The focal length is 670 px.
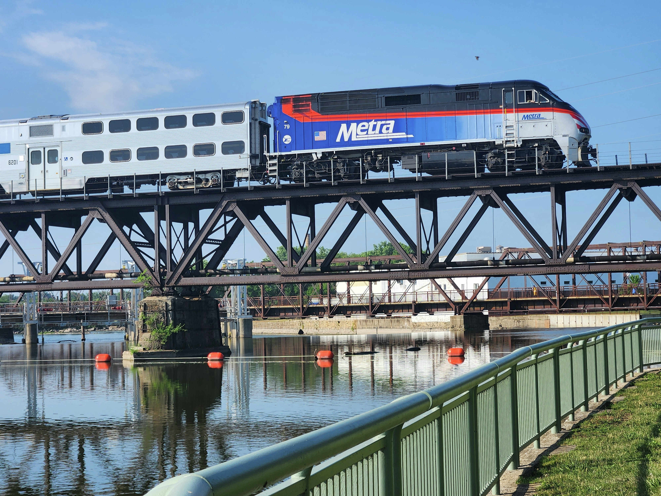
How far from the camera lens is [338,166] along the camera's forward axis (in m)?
36.1

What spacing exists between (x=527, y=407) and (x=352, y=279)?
950 inches

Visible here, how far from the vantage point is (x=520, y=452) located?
10.5 metres

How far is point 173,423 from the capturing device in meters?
19.8

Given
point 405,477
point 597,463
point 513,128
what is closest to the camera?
point 405,477

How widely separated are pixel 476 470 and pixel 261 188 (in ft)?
95.0

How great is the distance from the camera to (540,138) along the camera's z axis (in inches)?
1355

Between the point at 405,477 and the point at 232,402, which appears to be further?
the point at 232,402

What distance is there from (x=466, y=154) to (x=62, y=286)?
23915mm

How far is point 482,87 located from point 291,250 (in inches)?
539

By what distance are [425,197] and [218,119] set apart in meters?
12.6

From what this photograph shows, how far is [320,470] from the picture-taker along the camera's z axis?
3.84m

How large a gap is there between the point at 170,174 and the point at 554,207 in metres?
21.3

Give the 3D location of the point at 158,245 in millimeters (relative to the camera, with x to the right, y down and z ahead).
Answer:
(-9937, -167, 38500)

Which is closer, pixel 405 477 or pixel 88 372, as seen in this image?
pixel 405 477

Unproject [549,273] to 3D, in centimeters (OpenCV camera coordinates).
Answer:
(1083, 128, 3297)

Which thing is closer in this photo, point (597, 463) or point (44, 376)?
point (597, 463)

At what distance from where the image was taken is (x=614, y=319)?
68500 mm

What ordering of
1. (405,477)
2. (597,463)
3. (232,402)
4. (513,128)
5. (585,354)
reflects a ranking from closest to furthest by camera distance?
(405,477) → (597,463) → (585,354) → (232,402) → (513,128)

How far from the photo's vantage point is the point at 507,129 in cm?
3491

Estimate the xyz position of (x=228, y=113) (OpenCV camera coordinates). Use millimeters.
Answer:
(-5764, -7658, 37812)

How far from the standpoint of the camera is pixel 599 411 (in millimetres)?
14023

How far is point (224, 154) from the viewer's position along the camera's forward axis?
37594 millimetres
